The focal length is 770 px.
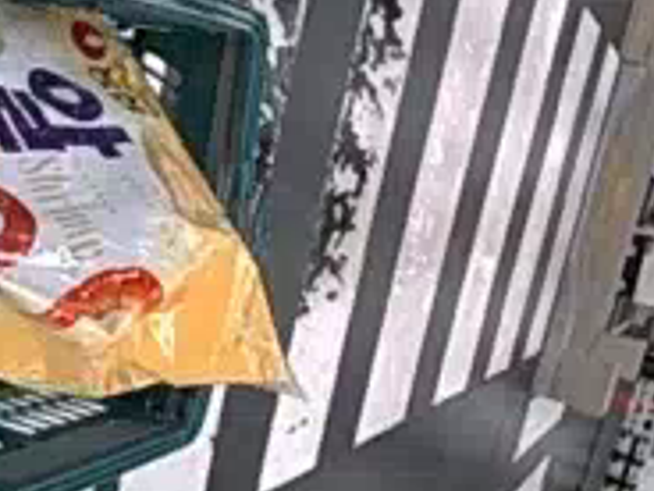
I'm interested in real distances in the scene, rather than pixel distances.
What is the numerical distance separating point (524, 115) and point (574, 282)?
2.676 metres

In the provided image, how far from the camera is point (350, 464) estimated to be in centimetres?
318.2

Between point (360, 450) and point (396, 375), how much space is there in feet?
1.183

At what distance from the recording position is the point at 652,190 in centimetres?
895.1

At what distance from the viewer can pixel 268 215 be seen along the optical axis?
213.8 centimetres

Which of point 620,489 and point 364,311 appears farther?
point 620,489

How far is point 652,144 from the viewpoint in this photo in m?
7.227

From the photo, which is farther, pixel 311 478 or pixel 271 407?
pixel 311 478

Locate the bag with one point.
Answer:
[143, 304]

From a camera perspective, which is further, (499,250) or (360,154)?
(499,250)

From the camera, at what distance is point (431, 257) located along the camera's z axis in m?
3.391

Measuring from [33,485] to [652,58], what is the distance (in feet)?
21.096

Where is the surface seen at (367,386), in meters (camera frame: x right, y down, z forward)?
(0.155, 0.570, 3.134)

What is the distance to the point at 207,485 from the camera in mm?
2213

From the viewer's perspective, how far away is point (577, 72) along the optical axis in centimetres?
482.4

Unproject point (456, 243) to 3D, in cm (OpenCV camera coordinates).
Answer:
(58.3, -0.3, 366.6)

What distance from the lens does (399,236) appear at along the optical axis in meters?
3.029

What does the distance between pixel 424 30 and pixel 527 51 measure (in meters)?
1.253
